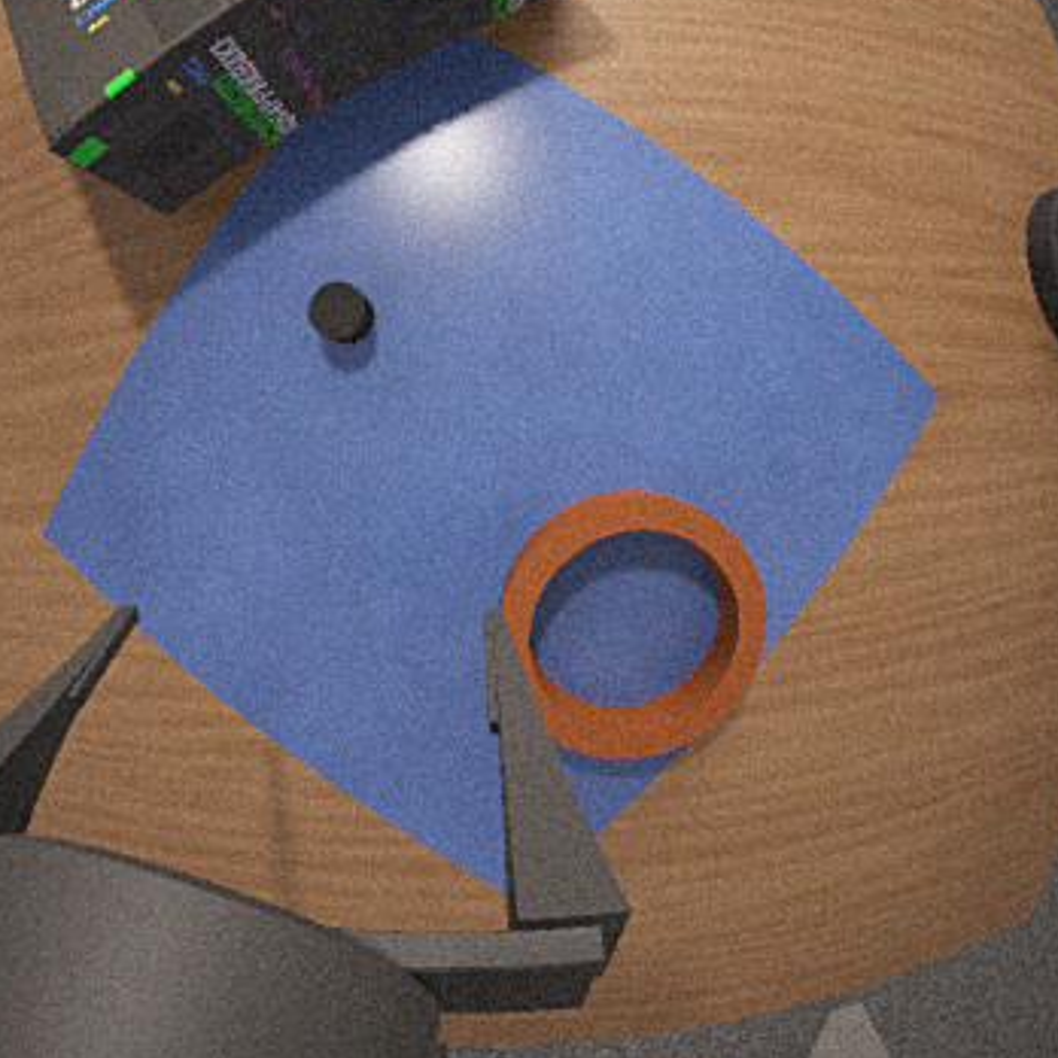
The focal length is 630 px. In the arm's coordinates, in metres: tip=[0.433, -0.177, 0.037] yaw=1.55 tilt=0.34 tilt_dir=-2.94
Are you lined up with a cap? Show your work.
Cap: pixel (342, 311)
Spot straight below the gripper: (377, 546)
Gap right in the image ≈ -0.007 m
Gap up in the image ≈ 0.087 m
Image right, in the arm's axes = (cos(yaw), sin(yaw)) = (cos(1.55), sin(1.55)) = (0.021, 1.000)
Image up, in the arm's axes = (-sin(yaw), cos(yaw)) = (-1.000, 0.021)
Move = gap right × image right + gap up × image up = -0.007 × (0.021, 1.000) + 0.087 × (-1.000, 0.021) = (-0.087, -0.005) m
Target = tip + move = (0.433, -0.177) + (-0.087, -0.005) = (0.346, -0.182) m
Length of the move = √((-0.087)² + (-0.005)²) = 0.087 m
Lined up (within 0.02 m)? 0.087 ≥ 0.02, so no
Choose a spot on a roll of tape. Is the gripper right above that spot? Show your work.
Roll of tape: pixel (697, 688)
Spot straight below the gripper: (377, 546)
Gap right in the image ≈ 0.123 m
Gap up in the image ≈ -0.054 m
Image right, in the arm's axes = (cos(yaw), sin(yaw)) = (cos(1.55), sin(1.55)) = (0.021, 1.000)
Image up, in the arm's axes = (-sin(yaw), cos(yaw)) = (-1.000, 0.021)
Move = gap right × image right + gap up × image up = 0.123 × (0.021, 1.000) + (-0.054) × (-1.000, 0.021) = (0.057, 0.122) m
Target = tip + move = (0.433, -0.177) + (0.057, 0.122) = (0.490, -0.055) m
Length of the move = √(0.057² + 0.122²) = 0.135 m
Lined up (within 0.02 m)? 0.135 ≥ 0.02, so no
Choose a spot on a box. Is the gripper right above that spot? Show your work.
Box: pixel (241, 16)
Spot straight below the gripper: (377, 546)
Gap right in the image ≈ -0.025 m
Gap up in the image ≈ 0.176 m
Image right, in the arm's axes = (cos(yaw), sin(yaw)) = (cos(1.55), sin(1.55)) = (0.021, 1.000)
Image up, in the arm's axes = (-sin(yaw), cos(yaw)) = (-1.000, 0.021)
Move = gap right × image right + gap up × image up = -0.025 × (0.021, 1.000) + 0.176 × (-1.000, 0.021) = (-0.177, -0.021) m
Target = tip + move = (0.433, -0.177) + (-0.177, -0.021) = (0.256, -0.198) m
Length of the move = √((-0.177)² + (-0.021)²) = 0.178 m
Lined up (within 0.02 m)? 0.178 ≥ 0.02, so no
